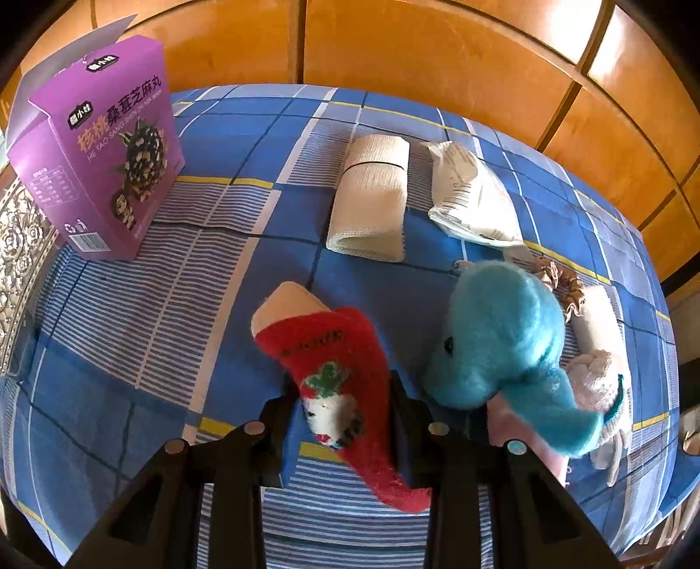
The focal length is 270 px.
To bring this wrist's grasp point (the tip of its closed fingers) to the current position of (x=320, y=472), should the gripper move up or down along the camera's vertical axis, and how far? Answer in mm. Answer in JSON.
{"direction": "down", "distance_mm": 37}

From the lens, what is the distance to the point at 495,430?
0.09 meters

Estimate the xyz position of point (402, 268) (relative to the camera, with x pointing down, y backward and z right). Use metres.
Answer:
(-0.021, -0.149, 0.034)

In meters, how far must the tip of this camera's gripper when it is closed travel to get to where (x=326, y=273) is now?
0.06

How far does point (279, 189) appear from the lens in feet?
0.54

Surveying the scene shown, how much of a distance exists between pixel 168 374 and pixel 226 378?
3.2cm

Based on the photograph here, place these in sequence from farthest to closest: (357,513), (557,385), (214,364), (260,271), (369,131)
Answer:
(369,131)
(260,271)
(214,364)
(357,513)
(557,385)

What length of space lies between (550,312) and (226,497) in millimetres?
115

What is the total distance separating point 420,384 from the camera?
12.3 centimetres

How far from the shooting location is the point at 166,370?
0.11 metres

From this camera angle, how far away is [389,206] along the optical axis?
14.0 centimetres

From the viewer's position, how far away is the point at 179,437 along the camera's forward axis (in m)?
0.10

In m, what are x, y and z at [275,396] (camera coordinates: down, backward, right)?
(0.041, -0.114, -0.031)

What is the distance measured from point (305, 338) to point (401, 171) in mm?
127

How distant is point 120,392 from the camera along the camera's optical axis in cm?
10.1

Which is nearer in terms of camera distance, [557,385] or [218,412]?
[557,385]

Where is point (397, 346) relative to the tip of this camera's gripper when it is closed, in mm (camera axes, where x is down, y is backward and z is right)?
(-16, -1, 26)

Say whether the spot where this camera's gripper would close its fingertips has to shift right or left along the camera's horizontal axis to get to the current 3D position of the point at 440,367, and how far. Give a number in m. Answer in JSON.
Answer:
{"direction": "right", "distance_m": 0.040}

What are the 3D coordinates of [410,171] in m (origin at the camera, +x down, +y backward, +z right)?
(-0.105, -0.188, 0.053)

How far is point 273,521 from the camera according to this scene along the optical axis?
0.09 metres

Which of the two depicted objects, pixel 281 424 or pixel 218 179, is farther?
pixel 218 179

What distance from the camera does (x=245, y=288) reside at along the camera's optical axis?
13.4cm

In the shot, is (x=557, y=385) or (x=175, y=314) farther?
(x=175, y=314)

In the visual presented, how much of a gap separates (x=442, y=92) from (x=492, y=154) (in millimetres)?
128

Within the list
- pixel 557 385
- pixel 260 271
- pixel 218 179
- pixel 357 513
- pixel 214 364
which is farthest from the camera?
pixel 218 179

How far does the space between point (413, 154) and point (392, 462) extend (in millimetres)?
223

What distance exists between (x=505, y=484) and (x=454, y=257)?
0.442 feet
